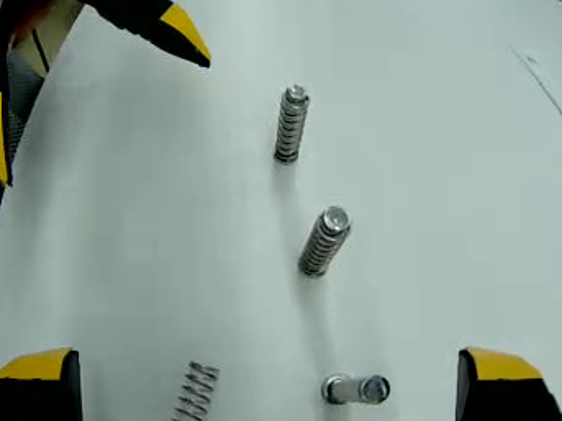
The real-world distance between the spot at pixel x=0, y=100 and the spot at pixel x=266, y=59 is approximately 0.222 metres.
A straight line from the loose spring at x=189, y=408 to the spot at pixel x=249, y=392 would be 0.033 metres long.
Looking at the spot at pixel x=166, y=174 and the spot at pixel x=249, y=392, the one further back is the spot at pixel x=166, y=174.
